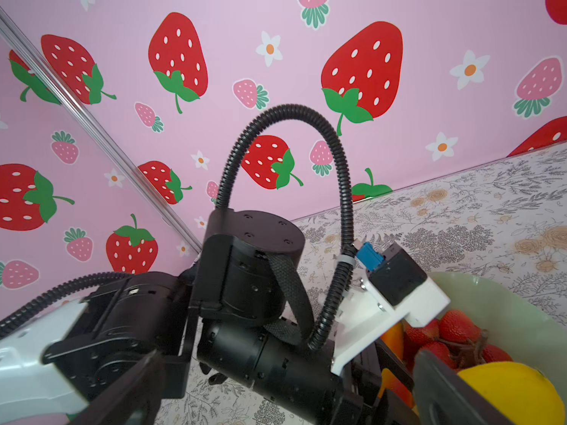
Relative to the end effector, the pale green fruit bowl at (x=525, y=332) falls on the right.
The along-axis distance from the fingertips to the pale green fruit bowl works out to 13 centimetres.
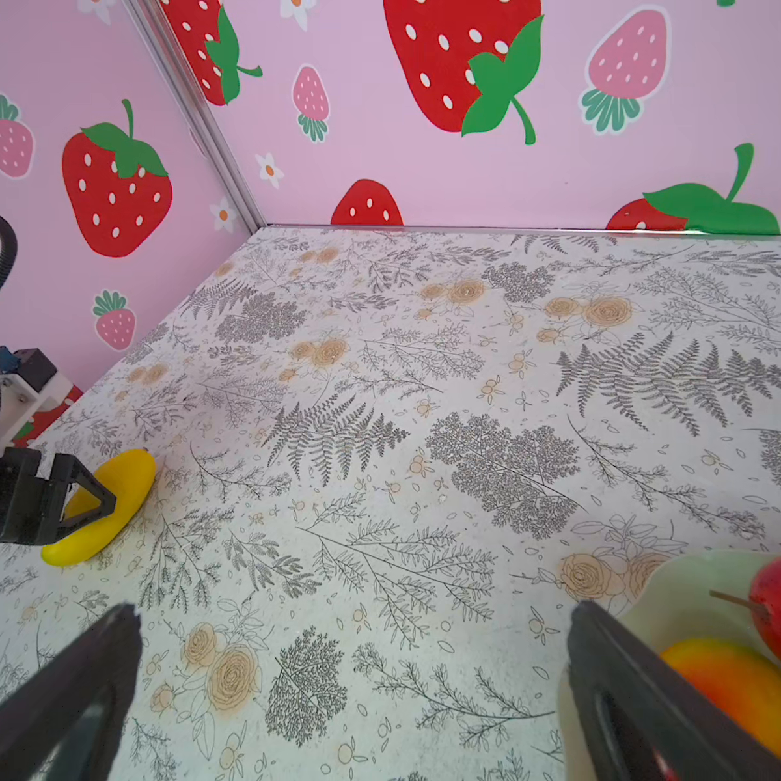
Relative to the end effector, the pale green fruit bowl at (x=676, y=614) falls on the right.
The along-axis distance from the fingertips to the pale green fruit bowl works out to 7 centimetres.
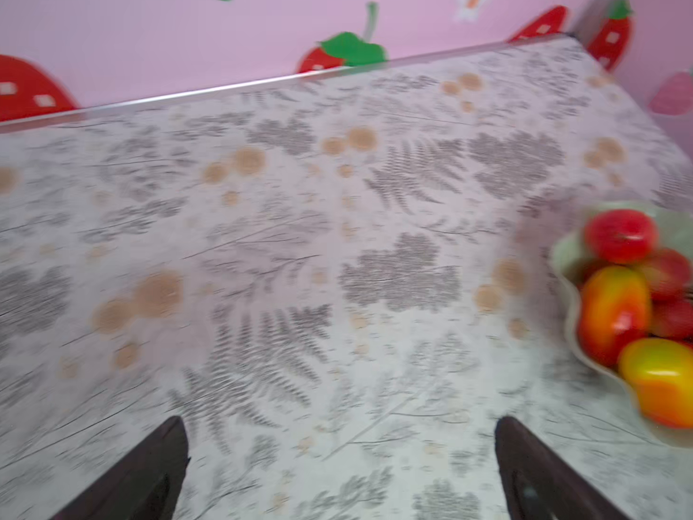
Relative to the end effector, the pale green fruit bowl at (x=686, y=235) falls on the right.
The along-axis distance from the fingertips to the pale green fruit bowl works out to 23 centimetres.
